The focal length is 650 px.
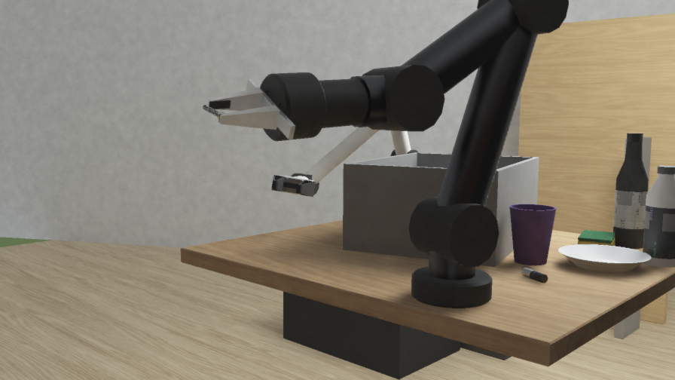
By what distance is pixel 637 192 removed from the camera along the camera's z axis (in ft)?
4.262

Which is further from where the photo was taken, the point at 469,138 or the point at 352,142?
the point at 352,142

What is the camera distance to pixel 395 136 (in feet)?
5.499

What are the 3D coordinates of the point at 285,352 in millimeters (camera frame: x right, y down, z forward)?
(-221, 696, 2790)

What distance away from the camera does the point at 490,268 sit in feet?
3.729

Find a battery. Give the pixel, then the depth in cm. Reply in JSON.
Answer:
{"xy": [534, 275], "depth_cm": 105.3}

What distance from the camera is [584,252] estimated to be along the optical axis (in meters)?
1.215

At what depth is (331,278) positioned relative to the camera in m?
1.062

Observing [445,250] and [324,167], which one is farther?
[324,167]

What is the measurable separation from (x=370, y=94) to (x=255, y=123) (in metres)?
0.163

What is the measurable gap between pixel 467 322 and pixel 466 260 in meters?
0.093

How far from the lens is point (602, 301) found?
3.090ft

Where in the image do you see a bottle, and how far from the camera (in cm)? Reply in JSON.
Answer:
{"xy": [630, 196], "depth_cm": 130.3}

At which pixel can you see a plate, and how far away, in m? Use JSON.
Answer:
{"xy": [604, 255], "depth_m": 1.205}

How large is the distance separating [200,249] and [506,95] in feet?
2.181

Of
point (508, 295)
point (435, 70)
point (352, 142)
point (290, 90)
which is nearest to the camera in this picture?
point (290, 90)

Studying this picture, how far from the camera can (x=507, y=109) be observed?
928 millimetres

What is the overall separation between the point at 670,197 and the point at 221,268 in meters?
0.811

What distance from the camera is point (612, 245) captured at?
1259 mm

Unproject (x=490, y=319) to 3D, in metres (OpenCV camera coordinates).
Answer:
(0.202, 0.170, 0.859)
